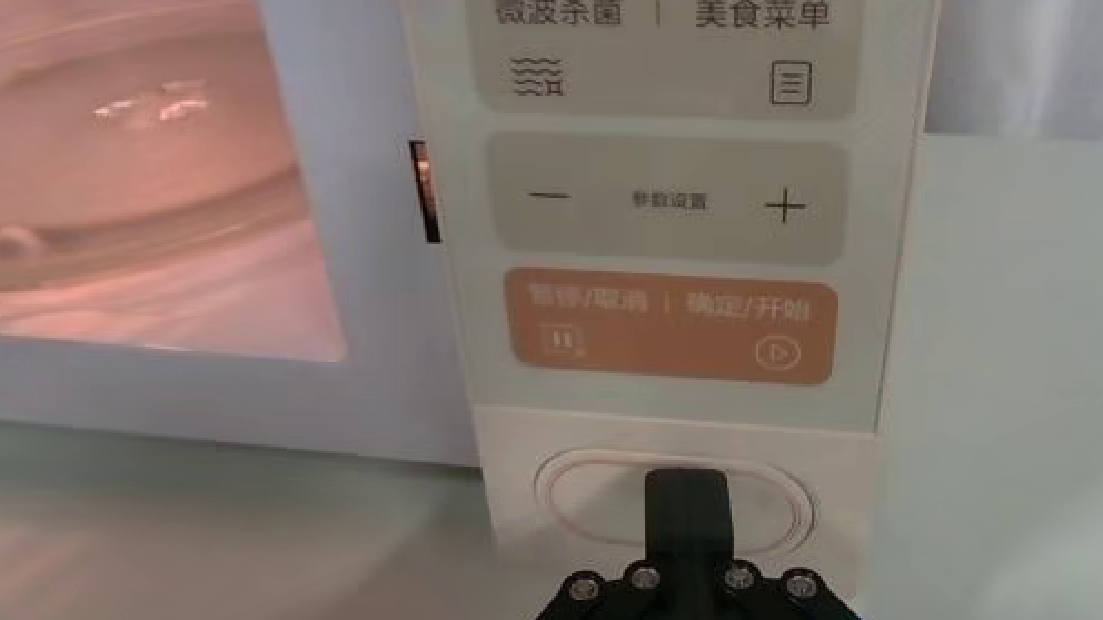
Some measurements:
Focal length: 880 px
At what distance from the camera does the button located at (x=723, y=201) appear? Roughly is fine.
approx. 0.14 metres
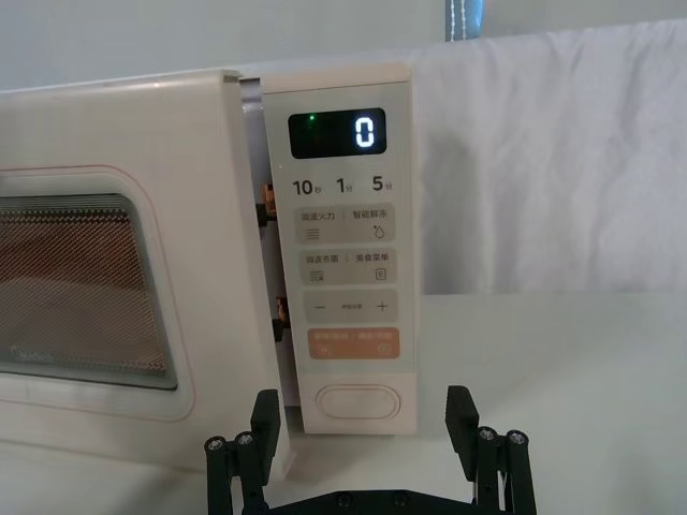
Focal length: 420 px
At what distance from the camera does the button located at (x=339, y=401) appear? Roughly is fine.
approx. 0.29 metres
